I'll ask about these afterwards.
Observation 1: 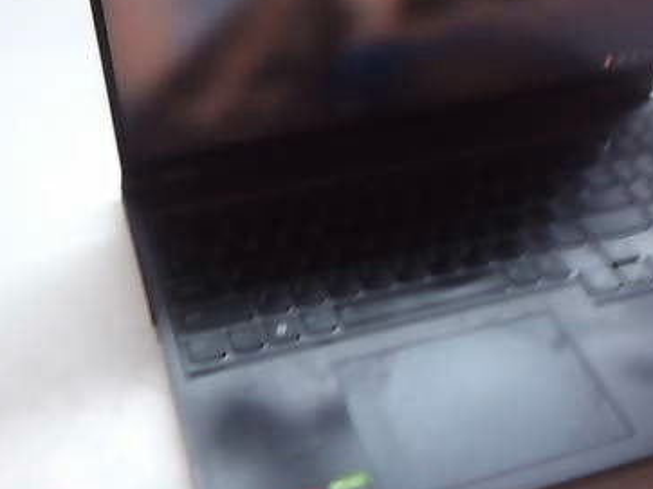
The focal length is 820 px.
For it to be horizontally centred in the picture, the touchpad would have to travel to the left.
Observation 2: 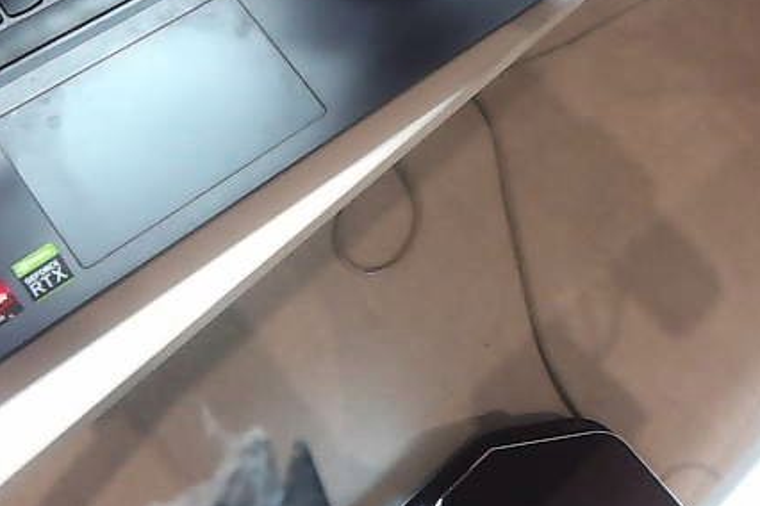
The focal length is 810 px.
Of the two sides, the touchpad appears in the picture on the left.
